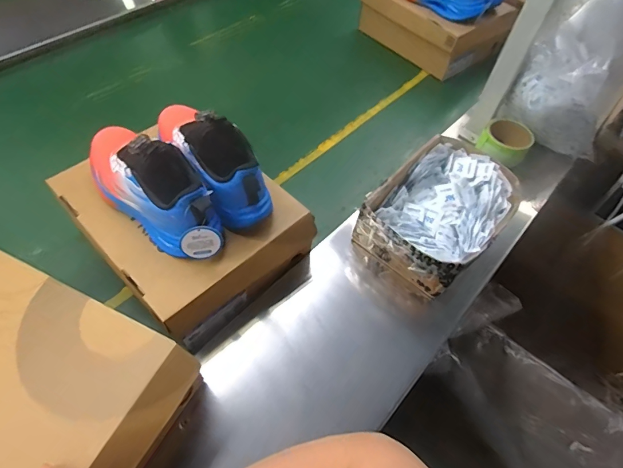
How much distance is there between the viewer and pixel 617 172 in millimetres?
840

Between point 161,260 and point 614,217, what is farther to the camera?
point 614,217

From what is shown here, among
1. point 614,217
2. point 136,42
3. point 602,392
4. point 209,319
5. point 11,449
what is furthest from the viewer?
point 602,392

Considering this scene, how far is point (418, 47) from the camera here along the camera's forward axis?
0.976m

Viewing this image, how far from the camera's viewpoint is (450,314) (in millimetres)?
592

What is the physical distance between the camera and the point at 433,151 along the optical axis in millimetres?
651

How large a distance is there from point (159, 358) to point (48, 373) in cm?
10.6

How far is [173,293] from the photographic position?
48.5cm

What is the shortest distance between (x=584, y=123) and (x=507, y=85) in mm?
147

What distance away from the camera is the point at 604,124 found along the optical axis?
84.8cm

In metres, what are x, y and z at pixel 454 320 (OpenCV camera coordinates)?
(0.210, 0.127, 0.585)

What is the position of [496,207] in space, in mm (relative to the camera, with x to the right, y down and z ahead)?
(292, -41, 632)

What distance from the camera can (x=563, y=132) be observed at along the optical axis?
0.736 meters

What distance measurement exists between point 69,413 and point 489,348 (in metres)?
0.673

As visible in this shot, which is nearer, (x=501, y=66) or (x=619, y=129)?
(x=501, y=66)

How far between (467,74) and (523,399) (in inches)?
29.53

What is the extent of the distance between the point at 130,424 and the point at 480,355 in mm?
628

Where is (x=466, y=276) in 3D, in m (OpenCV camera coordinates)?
(0.245, 0.066, 0.632)

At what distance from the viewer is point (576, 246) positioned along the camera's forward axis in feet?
2.946

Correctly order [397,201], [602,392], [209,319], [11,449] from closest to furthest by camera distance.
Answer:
[11,449] → [209,319] → [397,201] → [602,392]

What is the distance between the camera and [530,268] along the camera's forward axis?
1086 mm

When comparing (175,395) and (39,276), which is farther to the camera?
(39,276)

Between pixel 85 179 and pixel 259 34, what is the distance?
2.188 ft
